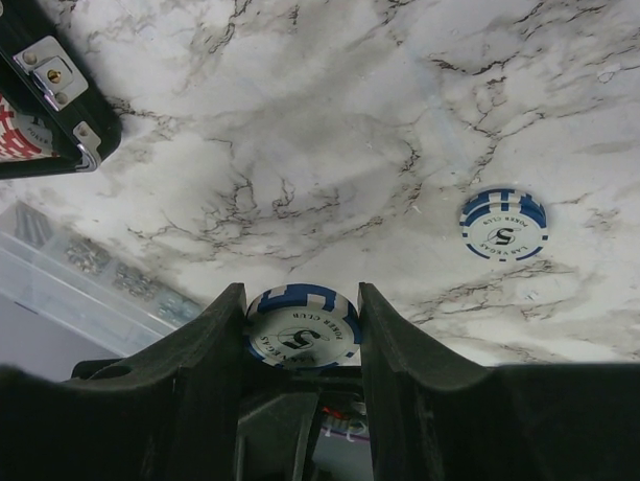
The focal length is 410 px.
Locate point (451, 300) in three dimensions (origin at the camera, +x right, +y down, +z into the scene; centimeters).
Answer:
(8.9, 4.0, 27.5)

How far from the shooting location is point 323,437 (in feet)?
1.957

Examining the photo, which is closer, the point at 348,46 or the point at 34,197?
the point at 348,46

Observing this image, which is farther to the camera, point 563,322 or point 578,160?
point 563,322

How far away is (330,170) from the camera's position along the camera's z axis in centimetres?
22.2

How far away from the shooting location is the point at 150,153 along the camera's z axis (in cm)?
25.7

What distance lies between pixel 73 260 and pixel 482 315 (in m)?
0.340

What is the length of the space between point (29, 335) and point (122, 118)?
440mm

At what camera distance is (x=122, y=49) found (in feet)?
0.672

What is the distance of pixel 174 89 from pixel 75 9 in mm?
56

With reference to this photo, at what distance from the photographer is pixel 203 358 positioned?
0.270 feet

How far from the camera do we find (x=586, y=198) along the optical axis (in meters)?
0.186

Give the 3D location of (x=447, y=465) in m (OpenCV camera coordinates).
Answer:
(0.015, 0.027, 0.049)

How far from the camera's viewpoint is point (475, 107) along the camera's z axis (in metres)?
0.171

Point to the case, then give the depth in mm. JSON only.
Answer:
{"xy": [48, 90], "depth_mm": 196}

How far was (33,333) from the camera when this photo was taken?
53.9 cm

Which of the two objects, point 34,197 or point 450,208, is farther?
point 34,197

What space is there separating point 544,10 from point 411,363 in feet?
0.437
